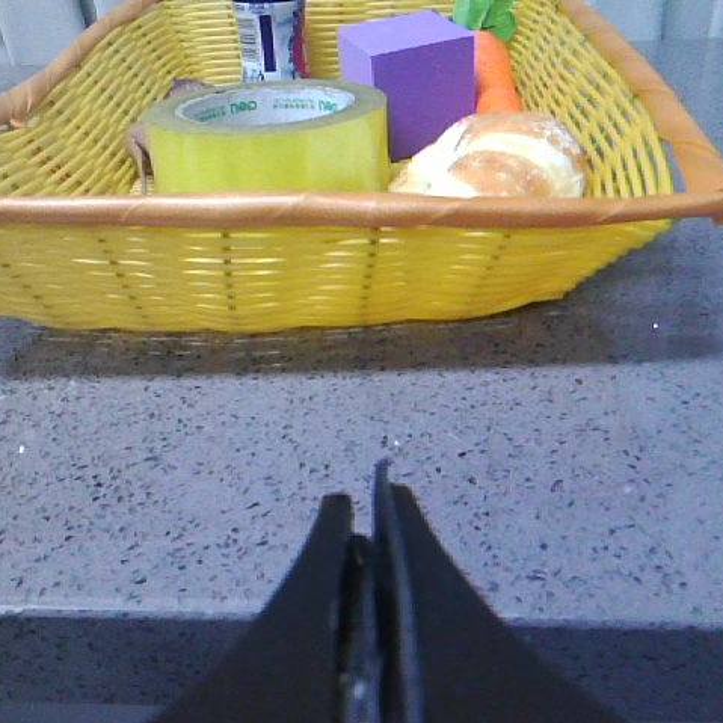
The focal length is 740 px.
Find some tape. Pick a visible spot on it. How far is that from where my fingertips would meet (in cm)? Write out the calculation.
Where the fingertips would meet: at (373, 549), depth ≈ 11.7 cm
Tape: at (273, 135), depth ≈ 29.9 cm
Forward = object depth − fingertip depth = 29.9 − 11.7 = 18.2 cm
Right of the fingertips ≈ -3.5 cm
Down from the fingertips ≈ -11.6 cm
Total distance = √(forward² + right² + down²) = √(18.2² + (-3.5)² + (-11.6)²) = 21.9 cm
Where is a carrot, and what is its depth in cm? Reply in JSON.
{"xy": [498, 94], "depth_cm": 41.3}
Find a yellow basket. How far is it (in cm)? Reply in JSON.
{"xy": [5, 203], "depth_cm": 23.4}
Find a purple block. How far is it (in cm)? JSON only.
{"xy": [414, 56], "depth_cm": 39.1}
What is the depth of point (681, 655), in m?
0.174
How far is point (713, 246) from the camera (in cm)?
32.8
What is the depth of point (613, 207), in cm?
23.2
